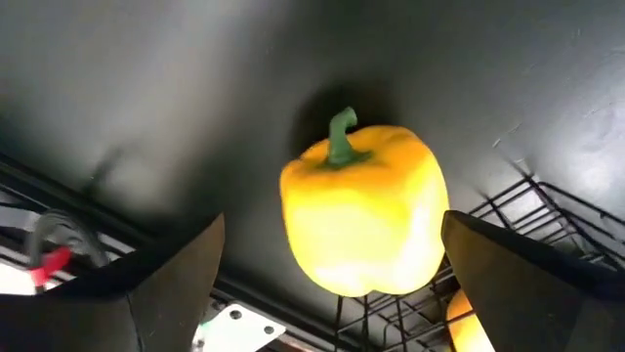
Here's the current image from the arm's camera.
[request] how far the yellow bell pepper located at x=363, y=191 from gripper fingers
[reply] around 2.6 cm
